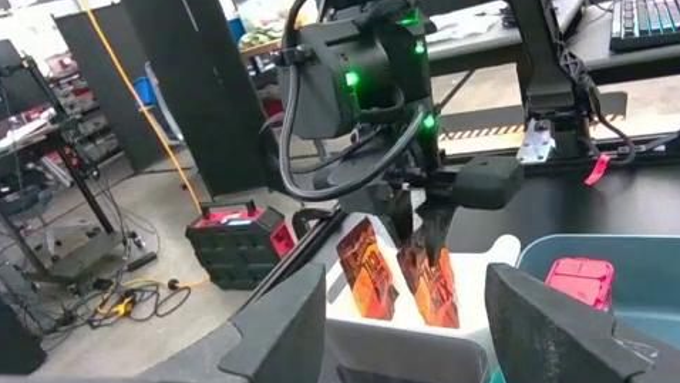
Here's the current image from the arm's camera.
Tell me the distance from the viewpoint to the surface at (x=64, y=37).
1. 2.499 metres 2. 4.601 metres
2
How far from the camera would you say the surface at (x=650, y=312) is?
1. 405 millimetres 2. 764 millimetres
1
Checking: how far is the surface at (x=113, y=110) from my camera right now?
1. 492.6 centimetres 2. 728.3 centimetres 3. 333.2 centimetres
1
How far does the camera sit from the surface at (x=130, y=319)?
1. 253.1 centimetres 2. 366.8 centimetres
1
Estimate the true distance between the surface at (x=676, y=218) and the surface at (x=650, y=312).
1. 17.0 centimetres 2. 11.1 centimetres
1
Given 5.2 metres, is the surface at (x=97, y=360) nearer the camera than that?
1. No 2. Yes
2
